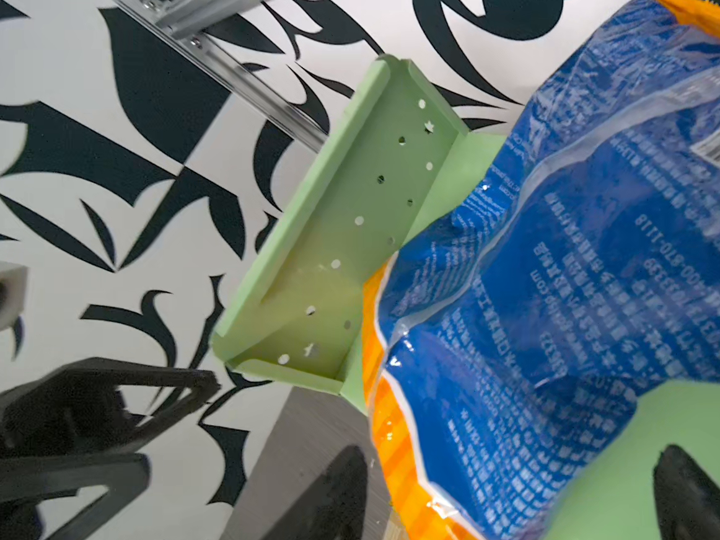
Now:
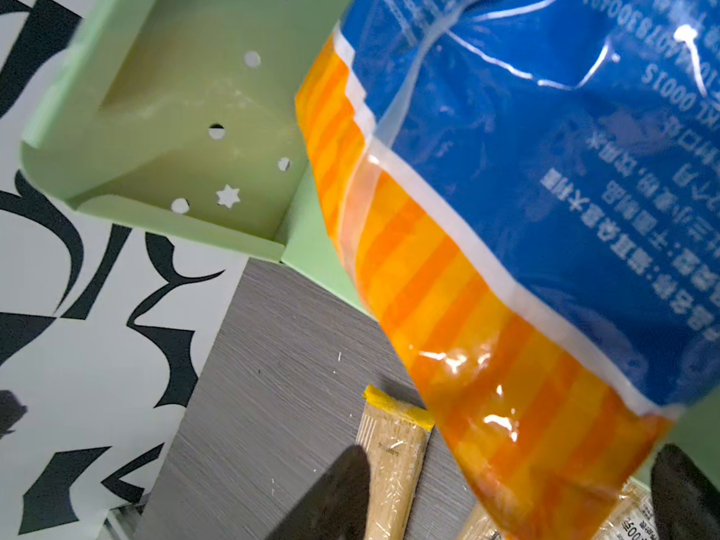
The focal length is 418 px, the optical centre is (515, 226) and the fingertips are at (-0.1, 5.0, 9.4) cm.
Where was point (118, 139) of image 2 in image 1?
[260, 322]
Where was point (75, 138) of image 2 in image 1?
[242, 326]
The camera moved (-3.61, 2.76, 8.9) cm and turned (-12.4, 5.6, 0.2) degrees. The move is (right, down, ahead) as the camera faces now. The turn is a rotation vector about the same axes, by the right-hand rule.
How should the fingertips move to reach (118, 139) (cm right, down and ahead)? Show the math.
Same point in image 1: (260, 322)
Lens distortion: small, but non-square pixels can throw off triangulation
Depth by eye: about 13.4 cm
Right of the camera: about -12.7 cm
Down from the camera: about -2.6 cm
From the fingertips = (right, down, depth) - fingertips = (-12.7, -2.6, 13.4) - (-0.1, 5.0, 9.4) = (-12.6, -7.6, 4.0) cm
Would the fingertips close on that exact spot? no
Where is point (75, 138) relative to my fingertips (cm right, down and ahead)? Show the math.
Same point in image 1: (242, 326)
Lens distortion: small
With the camera's turn undone = (242, 326) rotated by (12.4, -5.6, -0.2) degrees = (189, 238)
Disparity in x = 189 - 75 = 114 px
Pixels from centre = 189 - 515 = -326 px
Depth = (focal length * move right - pixels from centre * move ahead) / disparity = (418 * (-3.61) - (-326) * 8.9) / 114 = (-1508.98 - (-2901.4)) / 114 = 1392.42 / 114 = 12.2 cm
Right of the camera = (x - centre x) * depth / focal length = (75 - 515) * 12.2 / 418 = -12.8 cm
Down from the camera = (y - centre y) * depth / focal length = (138 - 226) * 12.2 / 418 = -2.6 cm
From the fingertips = (right, down, depth) - fingertips = (-12.8, -2.6, 12.2) - (-0.1, 5.0, 9.4) = (-12.7, -7.6, 2.8) cm
Would the fingertips close on that exact spot? no
